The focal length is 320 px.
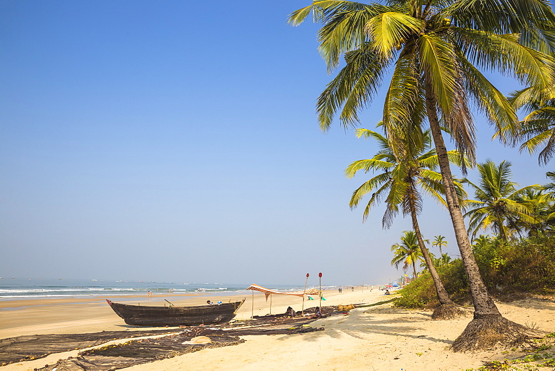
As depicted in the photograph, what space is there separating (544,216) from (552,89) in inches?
816

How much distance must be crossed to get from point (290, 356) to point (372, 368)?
2.43 metres

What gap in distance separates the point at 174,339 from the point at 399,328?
7.99m

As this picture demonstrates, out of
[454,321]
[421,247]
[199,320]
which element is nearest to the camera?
[454,321]

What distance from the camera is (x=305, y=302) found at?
38531 mm

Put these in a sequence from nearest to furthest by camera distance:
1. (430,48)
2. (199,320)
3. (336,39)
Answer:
(430,48) → (336,39) → (199,320)

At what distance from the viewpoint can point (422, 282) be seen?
16.5 m

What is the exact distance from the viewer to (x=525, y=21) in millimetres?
7965

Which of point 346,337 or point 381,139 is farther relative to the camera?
point 381,139

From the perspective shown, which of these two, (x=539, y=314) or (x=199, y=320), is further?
(x=199, y=320)

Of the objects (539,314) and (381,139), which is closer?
(539,314)

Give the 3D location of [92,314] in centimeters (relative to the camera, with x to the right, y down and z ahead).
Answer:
(-1612, 1119, 2783)

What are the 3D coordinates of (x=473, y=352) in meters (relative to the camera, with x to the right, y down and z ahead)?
(4.01, 3.42, 6.52)

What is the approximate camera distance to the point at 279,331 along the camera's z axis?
12492 millimetres

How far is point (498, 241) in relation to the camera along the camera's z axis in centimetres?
1483

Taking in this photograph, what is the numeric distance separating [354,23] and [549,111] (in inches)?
425

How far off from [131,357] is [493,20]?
13.4 m

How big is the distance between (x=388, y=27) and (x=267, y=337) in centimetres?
1062

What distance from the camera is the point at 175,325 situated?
18.2 meters

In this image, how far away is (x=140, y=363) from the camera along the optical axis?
345 inches

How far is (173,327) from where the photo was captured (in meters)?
17.7

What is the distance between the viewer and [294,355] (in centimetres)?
852

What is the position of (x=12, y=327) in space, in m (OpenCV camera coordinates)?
(-16.15, 8.64, 19.47)
